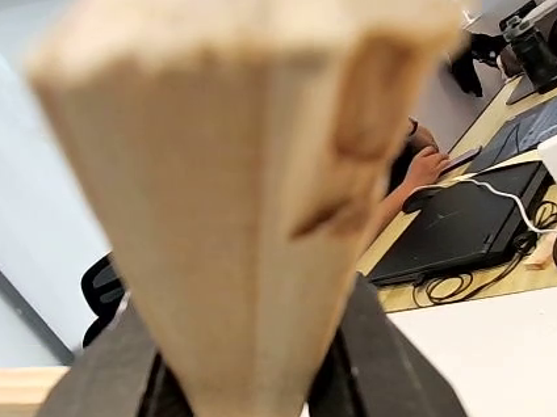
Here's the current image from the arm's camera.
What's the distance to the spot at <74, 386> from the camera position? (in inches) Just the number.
2.2
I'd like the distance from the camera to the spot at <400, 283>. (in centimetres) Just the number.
69.1
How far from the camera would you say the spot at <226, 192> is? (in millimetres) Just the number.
42
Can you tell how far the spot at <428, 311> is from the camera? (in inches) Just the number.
21.8
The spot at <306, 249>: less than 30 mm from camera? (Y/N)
N
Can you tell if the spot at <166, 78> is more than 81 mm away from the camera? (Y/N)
N
